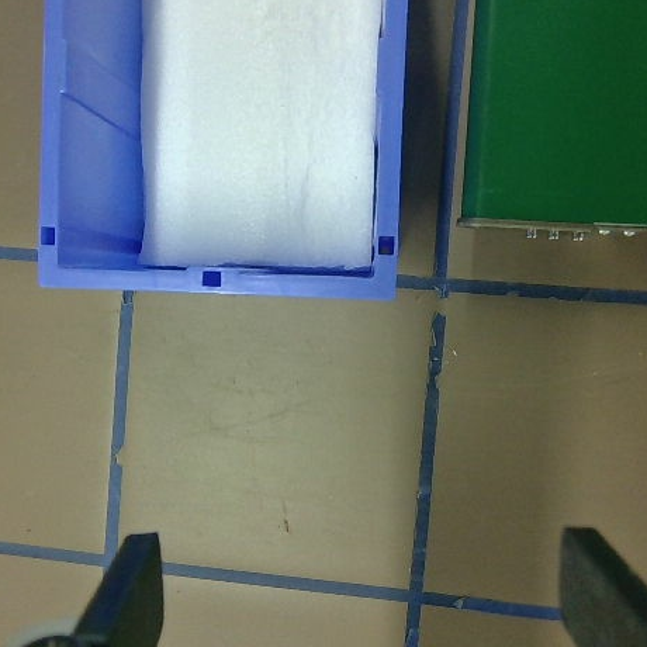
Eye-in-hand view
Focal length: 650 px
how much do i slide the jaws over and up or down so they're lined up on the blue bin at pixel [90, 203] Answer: The offset is 147mm left and 97mm up.
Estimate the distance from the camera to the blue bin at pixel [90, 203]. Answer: I'd say 405mm.
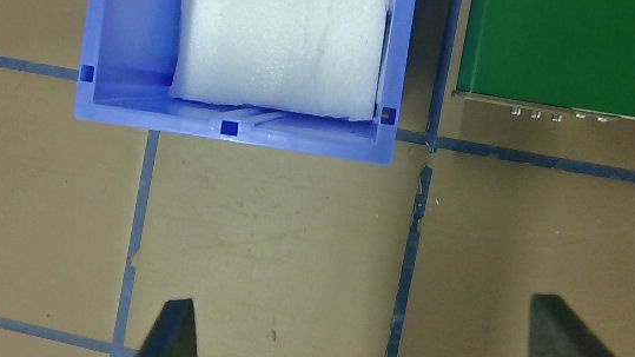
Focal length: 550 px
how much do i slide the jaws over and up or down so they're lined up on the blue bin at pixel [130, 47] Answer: The offset is 143mm left and 78mm up.
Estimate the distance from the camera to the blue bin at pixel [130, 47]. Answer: I'd say 380mm.
